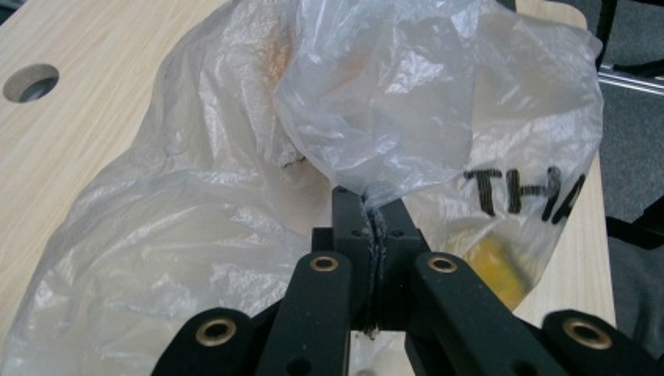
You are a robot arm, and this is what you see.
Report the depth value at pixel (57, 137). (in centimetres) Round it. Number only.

30

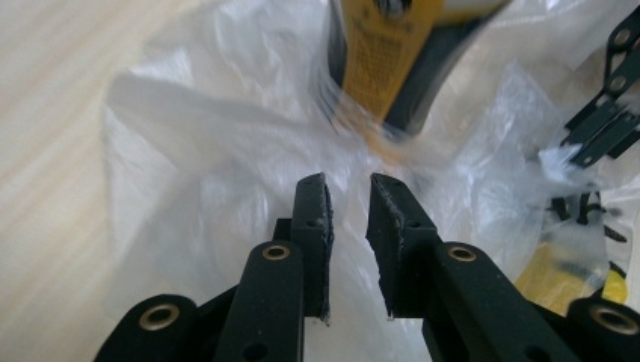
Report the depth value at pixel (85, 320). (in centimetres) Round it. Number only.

15

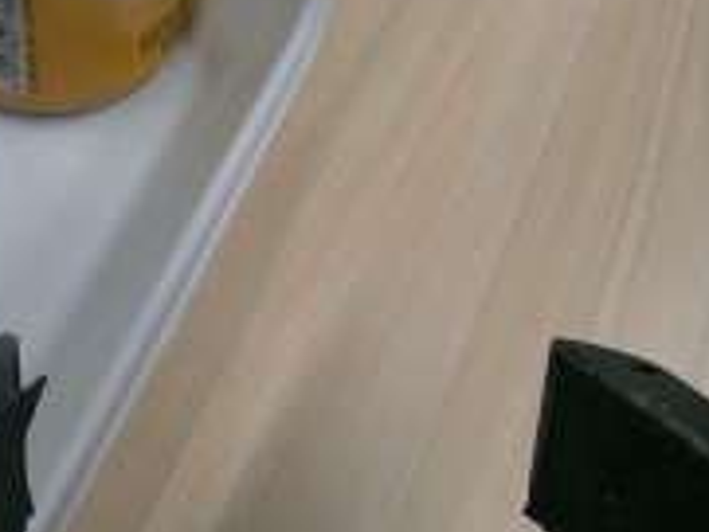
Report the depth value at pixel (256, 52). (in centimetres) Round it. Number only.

18

